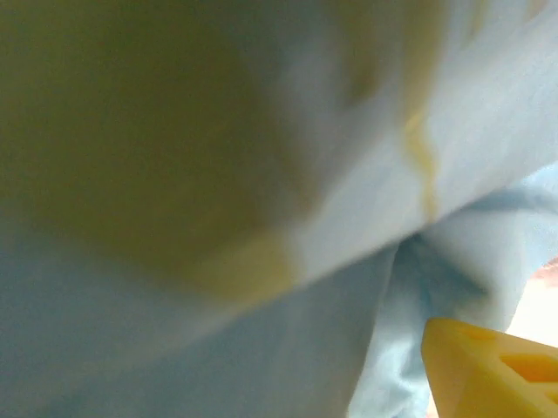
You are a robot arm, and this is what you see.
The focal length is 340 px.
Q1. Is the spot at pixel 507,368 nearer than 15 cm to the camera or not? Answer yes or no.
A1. Yes.

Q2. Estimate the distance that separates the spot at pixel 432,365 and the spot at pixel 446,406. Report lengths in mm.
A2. 10 mm.

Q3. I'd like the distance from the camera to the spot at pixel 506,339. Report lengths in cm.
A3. 7.5 cm.

